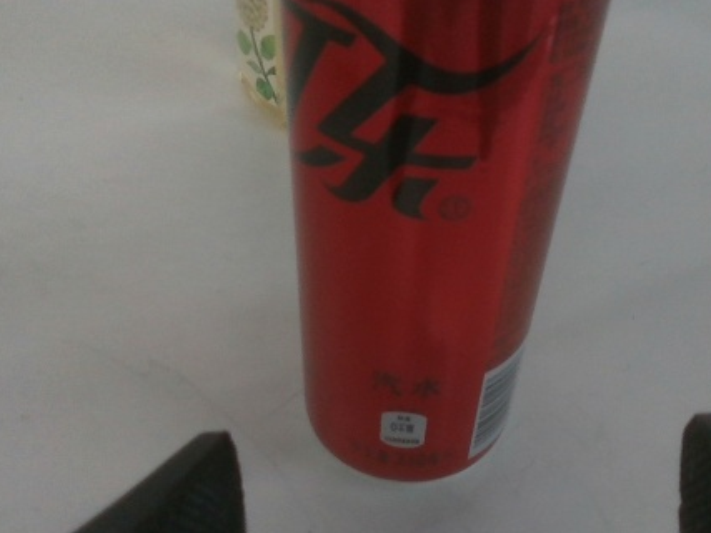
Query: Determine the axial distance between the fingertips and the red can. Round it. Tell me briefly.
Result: Something like 0.02 m.
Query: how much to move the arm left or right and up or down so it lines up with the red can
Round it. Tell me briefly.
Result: About 0.00 m to the left and 0.06 m up.
